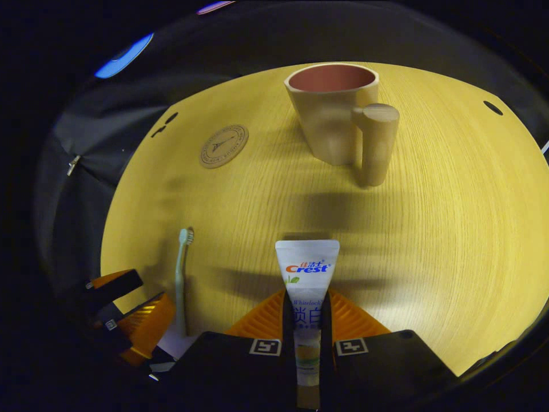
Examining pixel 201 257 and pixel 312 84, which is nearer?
pixel 312 84

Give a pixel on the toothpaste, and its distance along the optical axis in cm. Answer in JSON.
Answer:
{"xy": [307, 268], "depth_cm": 12.3}

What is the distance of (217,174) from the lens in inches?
9.89

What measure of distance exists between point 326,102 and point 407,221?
13.2 cm

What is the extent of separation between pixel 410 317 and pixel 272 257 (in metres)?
0.148

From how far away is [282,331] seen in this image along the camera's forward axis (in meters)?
0.078

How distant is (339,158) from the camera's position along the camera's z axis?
16.9 cm

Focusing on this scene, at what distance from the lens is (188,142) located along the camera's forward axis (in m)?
0.337

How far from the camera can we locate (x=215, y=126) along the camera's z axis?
1.042 ft

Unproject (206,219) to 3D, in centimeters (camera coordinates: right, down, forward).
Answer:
(-9.0, 1.9, 22.8)

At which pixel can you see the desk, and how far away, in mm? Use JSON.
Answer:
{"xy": [453, 229], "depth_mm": 109}

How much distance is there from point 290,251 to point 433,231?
0.130 metres

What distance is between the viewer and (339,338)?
0.065 meters

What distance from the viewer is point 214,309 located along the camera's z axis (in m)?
0.175

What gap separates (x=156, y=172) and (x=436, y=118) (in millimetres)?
530

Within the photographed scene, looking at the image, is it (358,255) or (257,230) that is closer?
(358,255)

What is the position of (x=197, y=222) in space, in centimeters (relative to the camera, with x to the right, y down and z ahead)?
(-10.5, 2.5, 23.2)

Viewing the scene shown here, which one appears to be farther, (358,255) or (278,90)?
(278,90)

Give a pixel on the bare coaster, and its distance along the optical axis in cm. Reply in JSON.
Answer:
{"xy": [224, 146], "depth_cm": 27.2}

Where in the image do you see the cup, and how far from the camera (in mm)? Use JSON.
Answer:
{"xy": [333, 114], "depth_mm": 117}

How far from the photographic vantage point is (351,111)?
4.09 inches
